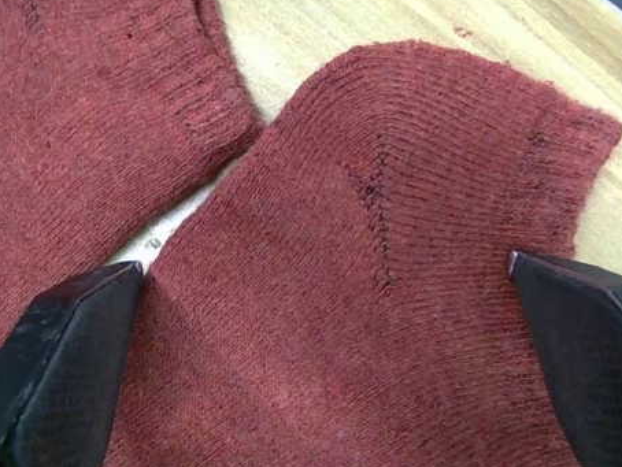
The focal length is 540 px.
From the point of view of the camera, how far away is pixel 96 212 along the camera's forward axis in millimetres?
99

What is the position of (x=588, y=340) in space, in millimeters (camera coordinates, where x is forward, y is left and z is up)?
(79, -39, -15)

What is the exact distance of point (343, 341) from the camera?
100mm

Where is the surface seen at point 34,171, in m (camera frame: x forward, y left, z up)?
(0.099, 0.052, 0.012)

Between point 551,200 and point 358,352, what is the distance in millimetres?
45

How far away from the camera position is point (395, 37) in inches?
4.30

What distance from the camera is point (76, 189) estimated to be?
9.9cm

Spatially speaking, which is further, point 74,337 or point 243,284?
point 243,284

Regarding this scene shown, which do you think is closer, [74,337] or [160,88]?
[74,337]

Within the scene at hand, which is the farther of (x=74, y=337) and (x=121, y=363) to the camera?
(x=121, y=363)

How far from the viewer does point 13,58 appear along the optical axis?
10.0cm

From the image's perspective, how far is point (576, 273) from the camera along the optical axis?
8.5cm

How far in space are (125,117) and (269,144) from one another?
2.8 centimetres

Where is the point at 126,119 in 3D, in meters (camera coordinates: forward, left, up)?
(0.099, 0.035, 0.021)

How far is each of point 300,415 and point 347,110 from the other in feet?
0.18

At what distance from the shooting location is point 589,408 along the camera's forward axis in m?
0.08

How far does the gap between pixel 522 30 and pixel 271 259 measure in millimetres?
69

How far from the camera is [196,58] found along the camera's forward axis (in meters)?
0.10

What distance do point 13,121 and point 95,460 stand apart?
0.210ft

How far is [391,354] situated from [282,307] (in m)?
0.02

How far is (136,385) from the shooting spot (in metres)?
0.10
